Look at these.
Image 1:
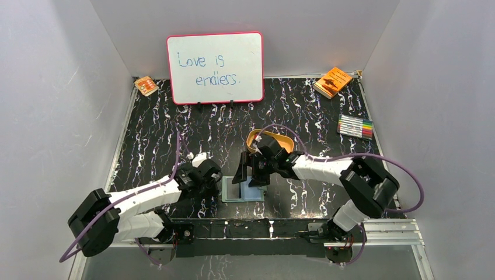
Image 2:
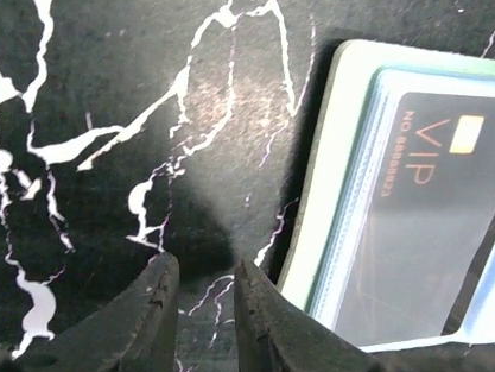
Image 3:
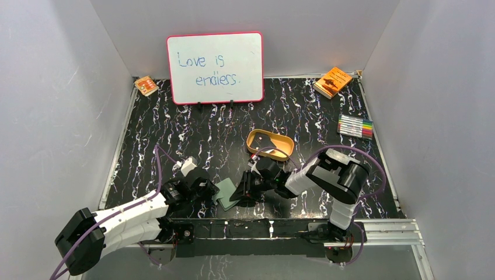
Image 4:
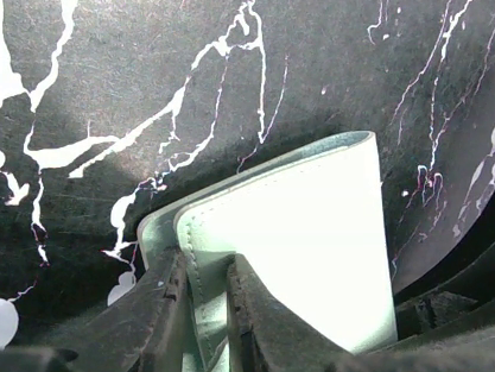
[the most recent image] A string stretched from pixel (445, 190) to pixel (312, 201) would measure 0.097m.
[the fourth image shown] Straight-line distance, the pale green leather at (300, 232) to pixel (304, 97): 0.041m.
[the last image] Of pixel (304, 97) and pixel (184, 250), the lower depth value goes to pixel (184, 250).
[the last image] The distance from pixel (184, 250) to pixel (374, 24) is 0.094m.
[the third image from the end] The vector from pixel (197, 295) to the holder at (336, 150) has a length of 0.060m.
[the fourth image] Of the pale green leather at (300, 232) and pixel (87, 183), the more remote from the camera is the pale green leather at (300, 232).
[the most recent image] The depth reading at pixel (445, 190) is 0.226m.
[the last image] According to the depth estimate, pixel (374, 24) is 0.167m from the camera.
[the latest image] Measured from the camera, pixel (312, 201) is 0.155m away.
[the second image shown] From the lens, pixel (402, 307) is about 0.173m away.
